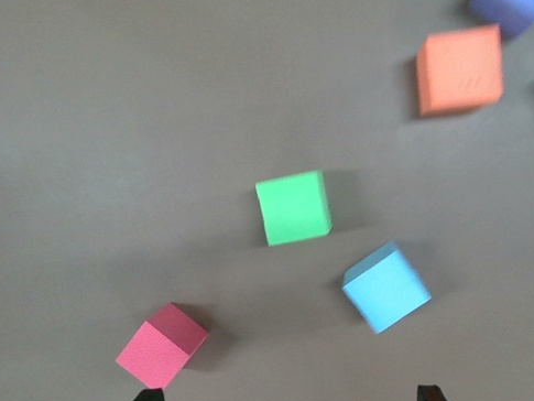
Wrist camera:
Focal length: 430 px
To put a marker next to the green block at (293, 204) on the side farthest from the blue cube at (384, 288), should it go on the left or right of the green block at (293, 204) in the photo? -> Left.
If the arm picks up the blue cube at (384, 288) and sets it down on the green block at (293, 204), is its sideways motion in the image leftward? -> Yes.
